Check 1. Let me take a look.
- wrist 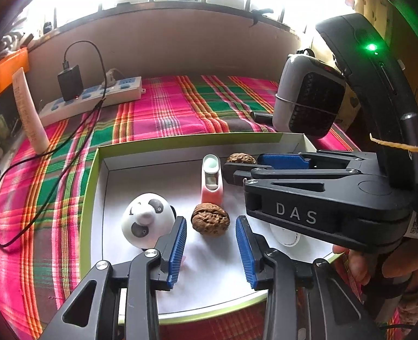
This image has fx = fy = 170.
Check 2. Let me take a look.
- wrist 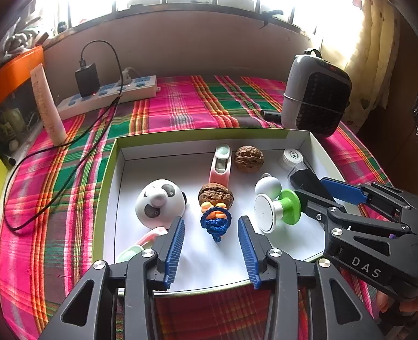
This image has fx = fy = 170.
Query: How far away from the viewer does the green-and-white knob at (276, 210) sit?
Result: 12.4cm
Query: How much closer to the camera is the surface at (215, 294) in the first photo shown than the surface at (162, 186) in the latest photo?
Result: 3.8cm
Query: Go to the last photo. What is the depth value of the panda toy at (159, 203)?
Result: 12.8cm
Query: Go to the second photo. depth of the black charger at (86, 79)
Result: 23.8cm
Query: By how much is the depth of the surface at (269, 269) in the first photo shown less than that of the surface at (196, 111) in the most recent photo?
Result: 19.9cm
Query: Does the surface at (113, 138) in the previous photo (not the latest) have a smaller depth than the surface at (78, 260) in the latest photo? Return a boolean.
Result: False
